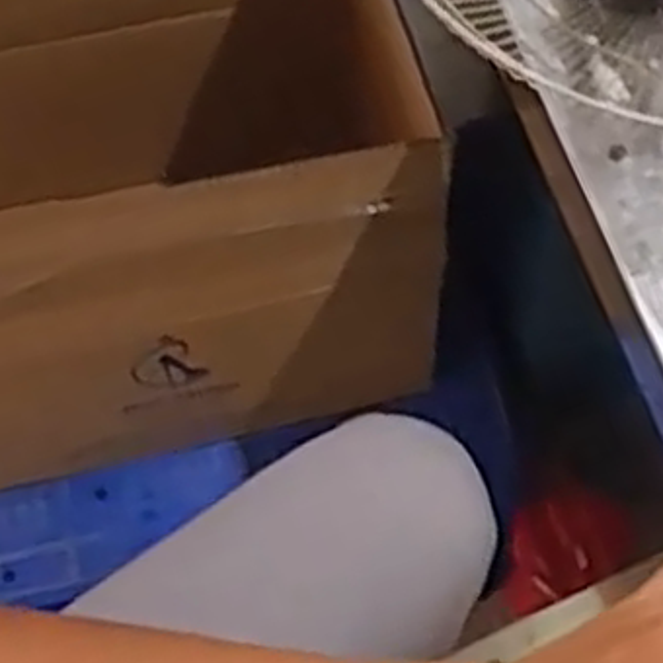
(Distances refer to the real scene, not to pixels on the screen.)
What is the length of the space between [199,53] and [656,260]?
1.914 ft

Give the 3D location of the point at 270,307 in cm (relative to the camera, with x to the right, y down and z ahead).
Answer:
(-4.6, -1.8, 100.0)

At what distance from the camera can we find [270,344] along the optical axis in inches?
41.44

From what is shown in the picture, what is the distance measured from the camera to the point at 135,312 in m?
0.974

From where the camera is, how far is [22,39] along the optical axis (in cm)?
111.0

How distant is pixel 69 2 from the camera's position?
42.81 inches

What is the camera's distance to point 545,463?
118.3 cm

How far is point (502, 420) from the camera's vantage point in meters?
1.199

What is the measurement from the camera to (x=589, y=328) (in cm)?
113.9

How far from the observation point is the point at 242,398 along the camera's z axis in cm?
111.2

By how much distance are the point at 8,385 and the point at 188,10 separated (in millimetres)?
348

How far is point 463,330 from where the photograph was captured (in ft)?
4.010

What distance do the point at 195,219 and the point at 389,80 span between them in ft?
1.185

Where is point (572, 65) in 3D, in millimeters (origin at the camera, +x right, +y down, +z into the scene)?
(138, -153, 756)

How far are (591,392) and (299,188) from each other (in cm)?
39.7

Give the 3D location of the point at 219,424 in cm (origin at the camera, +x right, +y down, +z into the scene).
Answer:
(-9.5, 7.9, 113.9)

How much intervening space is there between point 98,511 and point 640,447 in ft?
1.596
